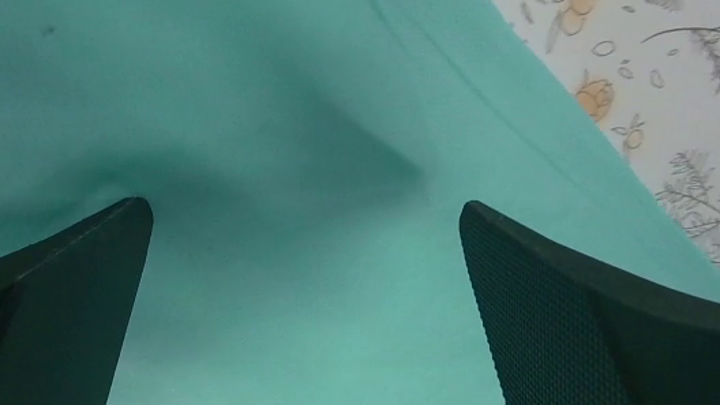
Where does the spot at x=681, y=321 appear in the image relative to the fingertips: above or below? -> below
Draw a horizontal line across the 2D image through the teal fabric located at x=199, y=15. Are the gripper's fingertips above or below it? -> below
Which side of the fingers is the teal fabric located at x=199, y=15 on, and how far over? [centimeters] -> 2.7cm to the left
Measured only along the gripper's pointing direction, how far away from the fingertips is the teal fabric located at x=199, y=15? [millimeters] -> 34mm
